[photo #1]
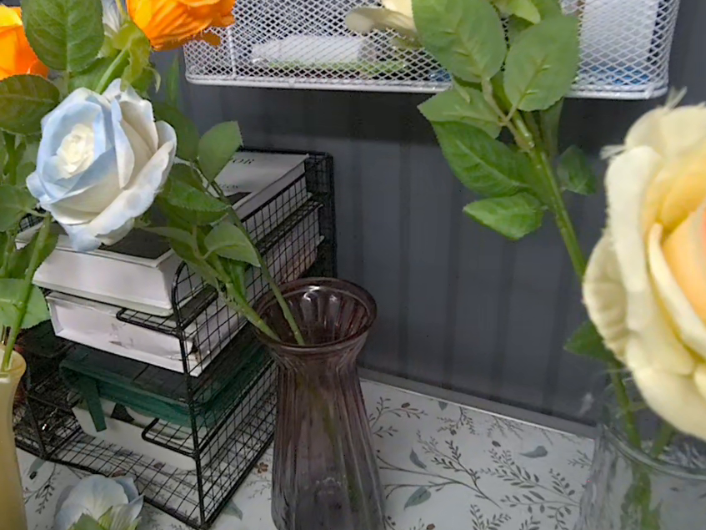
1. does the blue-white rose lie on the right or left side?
left
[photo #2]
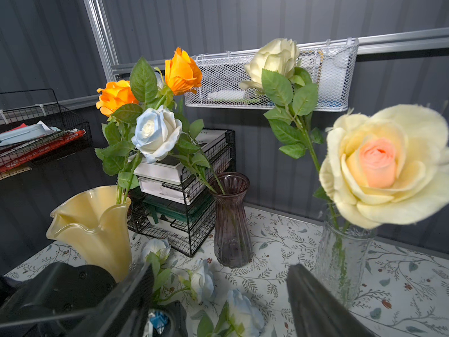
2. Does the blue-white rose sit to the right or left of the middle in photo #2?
left
